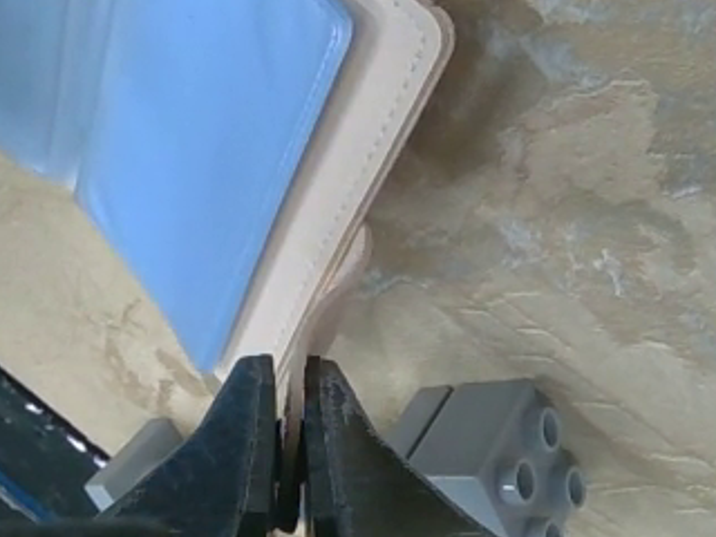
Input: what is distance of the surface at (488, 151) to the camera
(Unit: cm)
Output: 16.8 cm
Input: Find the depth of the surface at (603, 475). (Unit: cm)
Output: 19.7 cm
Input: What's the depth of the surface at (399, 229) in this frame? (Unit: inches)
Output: 7.4 in
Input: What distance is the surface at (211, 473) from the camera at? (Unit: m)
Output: 0.092 m
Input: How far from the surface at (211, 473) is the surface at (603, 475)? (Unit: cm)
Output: 12.8 cm
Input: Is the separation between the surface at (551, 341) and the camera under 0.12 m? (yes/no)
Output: No
